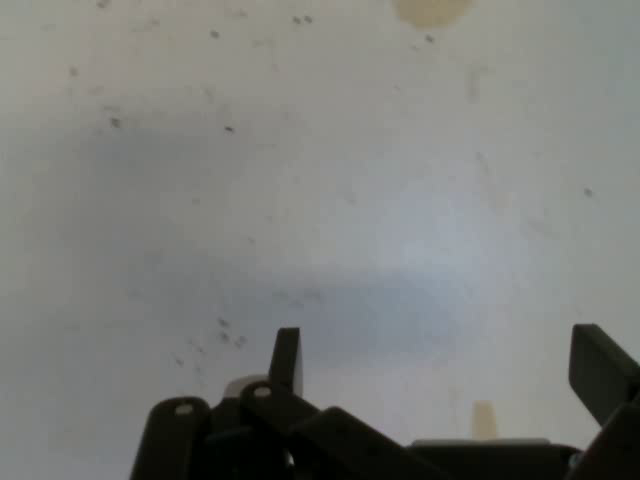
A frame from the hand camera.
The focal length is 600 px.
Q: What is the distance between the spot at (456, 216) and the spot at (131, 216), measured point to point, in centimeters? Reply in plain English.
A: The spot at (131, 216) lies at a distance from the spot at (456, 216) of about 15.5 centimeters.
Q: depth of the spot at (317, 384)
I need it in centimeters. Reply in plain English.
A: Relative to the camera, the spot at (317, 384) sits at a depth of 26.8 centimeters.
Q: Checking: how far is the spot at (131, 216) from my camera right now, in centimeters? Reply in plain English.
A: From the viewpoint of this photo, the spot at (131, 216) is 29.2 centimeters away.
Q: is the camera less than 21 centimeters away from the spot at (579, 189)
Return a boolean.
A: false
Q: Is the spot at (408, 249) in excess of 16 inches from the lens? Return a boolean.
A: false
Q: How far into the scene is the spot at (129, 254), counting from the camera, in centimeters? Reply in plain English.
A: The spot at (129, 254) has a depth from the camera of 28.7 centimeters.
